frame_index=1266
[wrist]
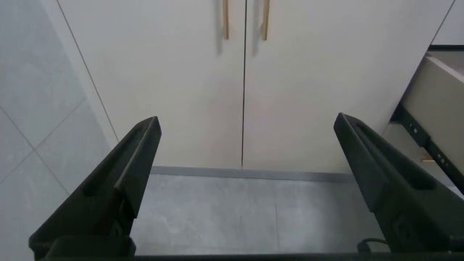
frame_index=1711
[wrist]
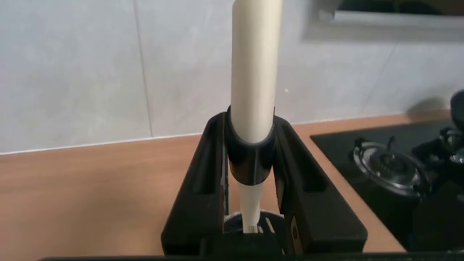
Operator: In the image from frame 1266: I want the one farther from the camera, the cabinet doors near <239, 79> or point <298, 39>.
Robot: the cabinet doors near <239, 79>
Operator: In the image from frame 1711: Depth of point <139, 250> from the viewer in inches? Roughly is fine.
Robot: roughly 17 inches
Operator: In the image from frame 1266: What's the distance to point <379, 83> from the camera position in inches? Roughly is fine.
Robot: roughly 23 inches
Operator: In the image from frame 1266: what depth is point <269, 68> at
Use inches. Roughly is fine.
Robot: roughly 23 inches
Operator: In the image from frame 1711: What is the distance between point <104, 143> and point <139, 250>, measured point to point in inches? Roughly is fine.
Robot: roughly 15 inches
